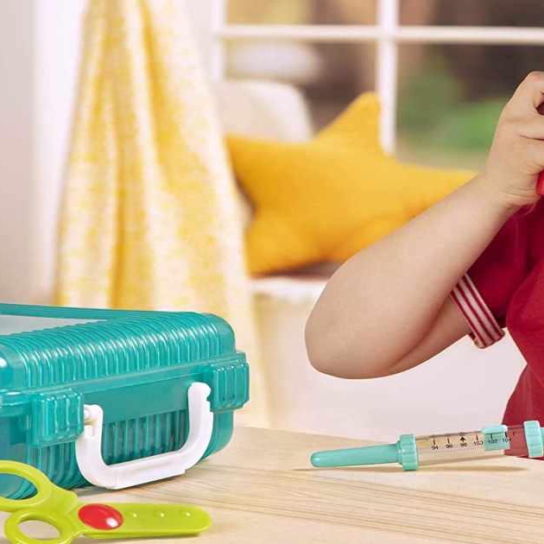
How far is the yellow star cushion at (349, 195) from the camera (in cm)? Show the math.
Edge pixels: (246, 244), (473, 174)
True size ≈ 33.0 cm
Apparent size = sqrt((473 - 246)^2 + (244 - 174)^2) = 238 px
Focal length ≈ 2660 px
Distance = focal length * true size / apparent size = 2660 * 33.0 / 238 = 368.8 cm
